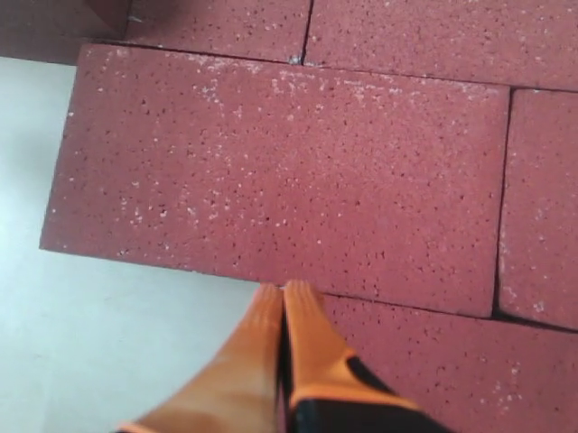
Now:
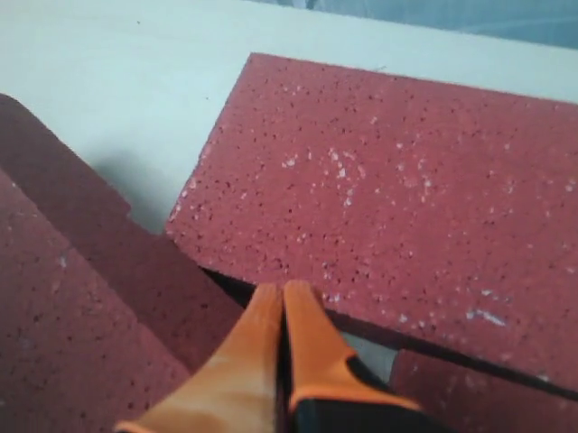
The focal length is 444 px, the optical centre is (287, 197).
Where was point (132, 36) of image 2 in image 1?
out of view
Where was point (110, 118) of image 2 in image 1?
out of view
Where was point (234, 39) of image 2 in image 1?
out of view
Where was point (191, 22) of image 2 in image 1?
out of view
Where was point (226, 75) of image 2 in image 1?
out of view
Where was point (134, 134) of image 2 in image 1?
out of view
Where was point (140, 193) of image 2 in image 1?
out of view
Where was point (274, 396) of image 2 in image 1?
on the gripper
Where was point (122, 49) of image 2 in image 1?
out of view
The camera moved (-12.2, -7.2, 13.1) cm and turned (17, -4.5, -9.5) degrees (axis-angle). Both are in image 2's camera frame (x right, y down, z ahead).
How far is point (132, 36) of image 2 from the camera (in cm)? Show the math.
Match in image 1: out of view, so can't triangulate
Estimated depth ≈ 32.6 cm
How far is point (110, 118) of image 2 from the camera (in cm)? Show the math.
Match in image 1: out of view, so can't triangulate
Estimated depth ≈ 29.3 cm
